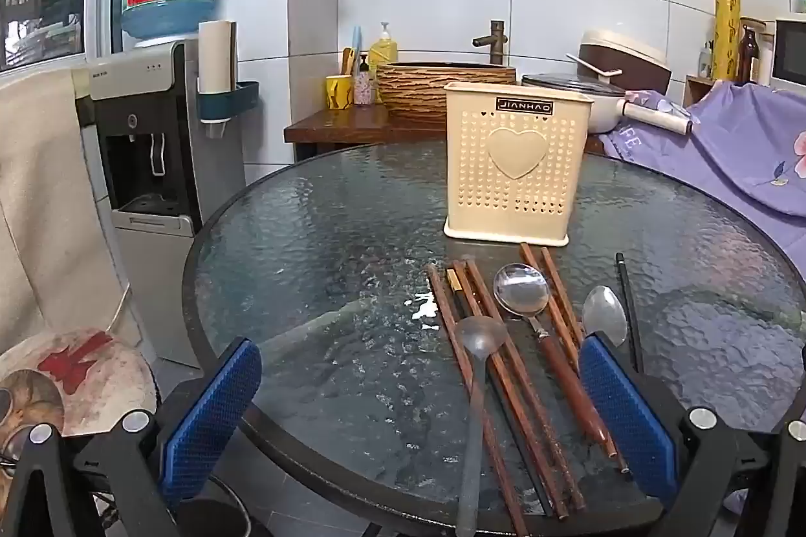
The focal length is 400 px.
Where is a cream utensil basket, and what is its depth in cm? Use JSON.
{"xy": [513, 139], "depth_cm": 36.0}
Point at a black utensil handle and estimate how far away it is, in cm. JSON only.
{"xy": [621, 262], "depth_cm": 36.0}
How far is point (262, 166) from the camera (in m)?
1.06
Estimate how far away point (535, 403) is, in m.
0.21
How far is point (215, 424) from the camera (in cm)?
7.8
